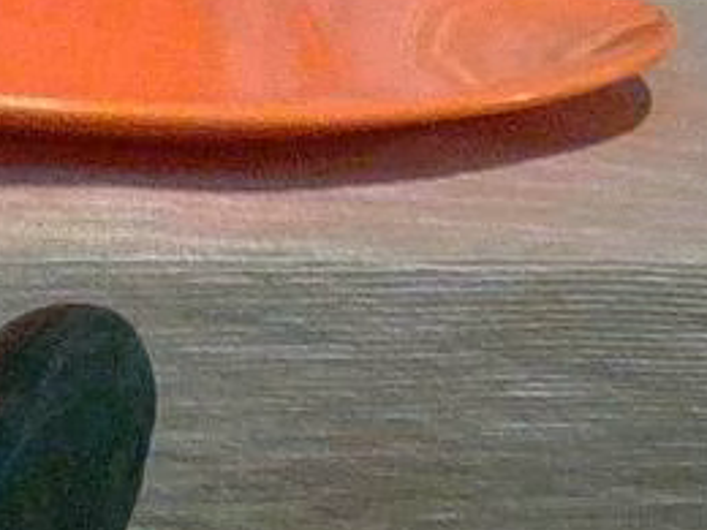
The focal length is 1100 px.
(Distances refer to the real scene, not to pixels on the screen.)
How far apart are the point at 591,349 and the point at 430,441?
0.030 meters

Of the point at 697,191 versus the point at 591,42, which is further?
the point at 591,42

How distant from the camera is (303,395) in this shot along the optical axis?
0.170 meters

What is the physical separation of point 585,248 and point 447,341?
0.027 metres

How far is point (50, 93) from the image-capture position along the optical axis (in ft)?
0.517

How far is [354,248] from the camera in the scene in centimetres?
16.4

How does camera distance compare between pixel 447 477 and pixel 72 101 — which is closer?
pixel 72 101

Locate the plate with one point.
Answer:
[91,1]

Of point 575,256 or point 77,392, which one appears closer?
point 77,392

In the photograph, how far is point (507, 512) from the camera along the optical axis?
190mm

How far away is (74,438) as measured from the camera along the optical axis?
0.280 ft

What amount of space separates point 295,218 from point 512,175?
47 millimetres

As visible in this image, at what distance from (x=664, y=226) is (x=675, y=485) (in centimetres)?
4.7

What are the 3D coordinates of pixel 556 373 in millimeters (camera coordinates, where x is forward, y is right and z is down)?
(177, 33, 18)

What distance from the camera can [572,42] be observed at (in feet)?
0.824

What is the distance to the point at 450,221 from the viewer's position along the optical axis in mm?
175

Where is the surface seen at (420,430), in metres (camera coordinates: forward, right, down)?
(0.177, 0.011, 0.027)

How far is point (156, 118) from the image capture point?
0.523 ft
